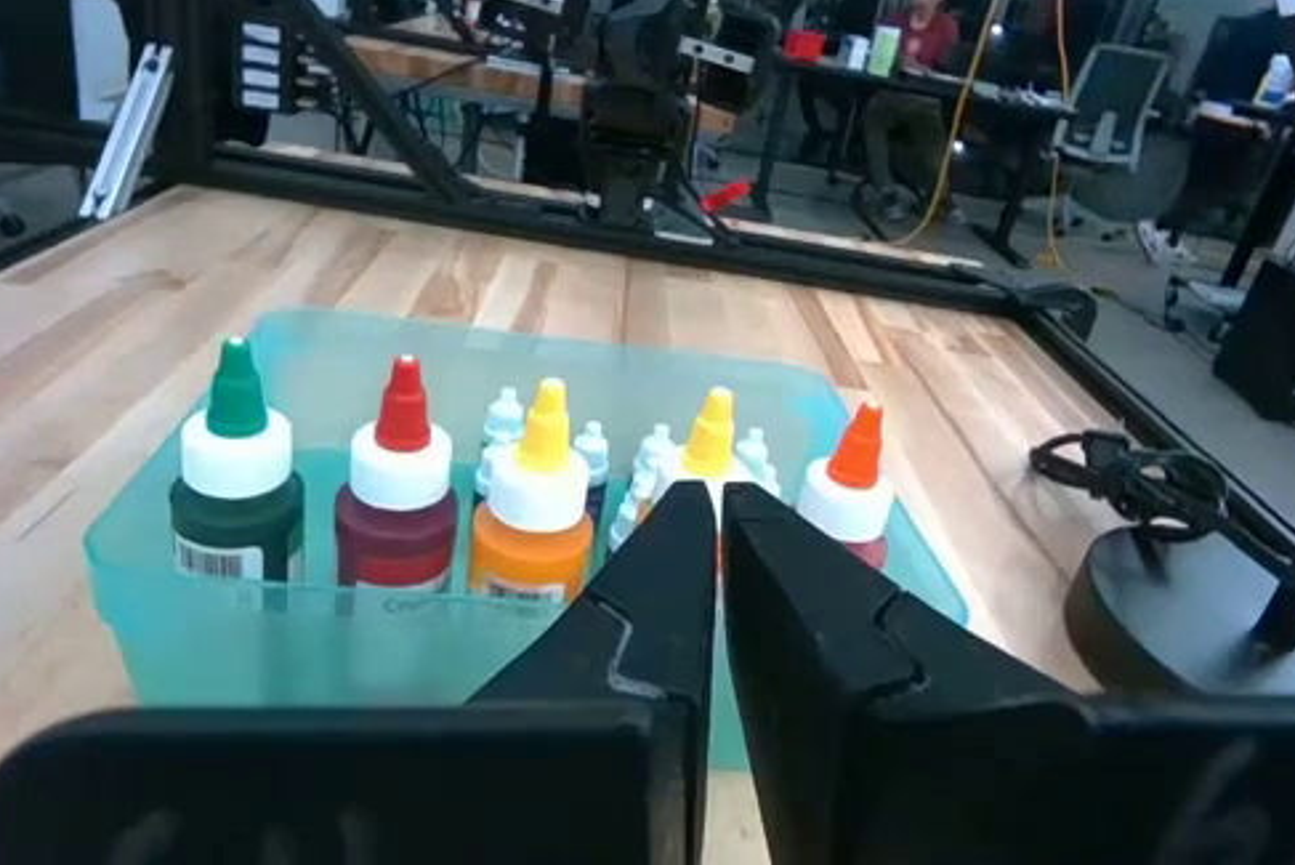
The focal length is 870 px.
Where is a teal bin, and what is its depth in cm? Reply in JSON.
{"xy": [232, 642], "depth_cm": 22.0}
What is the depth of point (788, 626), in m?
0.076
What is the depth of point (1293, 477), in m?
2.383
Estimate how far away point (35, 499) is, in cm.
33.7
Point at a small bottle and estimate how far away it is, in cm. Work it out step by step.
Pixel: (237, 493)
Endpoints: (236, 339), (236, 576)
Span in pixels = 576 - 339 = 237 px
Real span ~ 6.0 cm
Distance from the camera = focal length * real span / span in pixels = 870 * 6.0 / 237 = 22.0 cm
